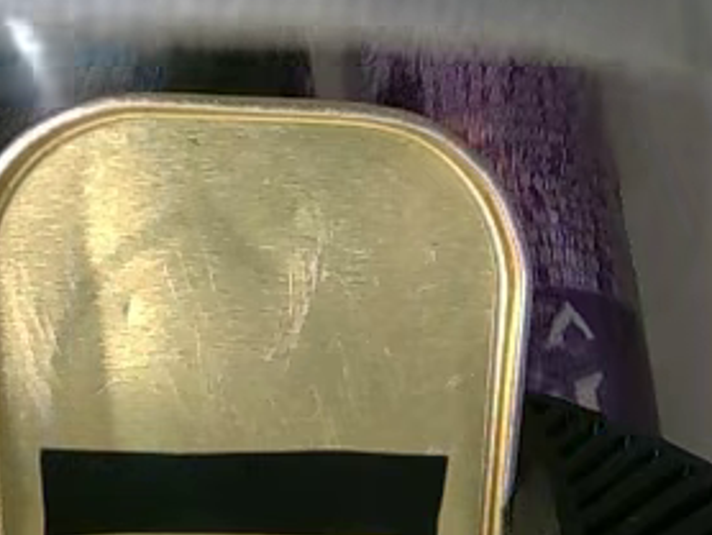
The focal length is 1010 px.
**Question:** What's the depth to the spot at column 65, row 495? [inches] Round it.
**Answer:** 4 inches

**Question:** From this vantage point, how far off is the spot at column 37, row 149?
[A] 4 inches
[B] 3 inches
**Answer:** A

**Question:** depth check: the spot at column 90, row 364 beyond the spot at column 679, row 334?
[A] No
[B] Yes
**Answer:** A

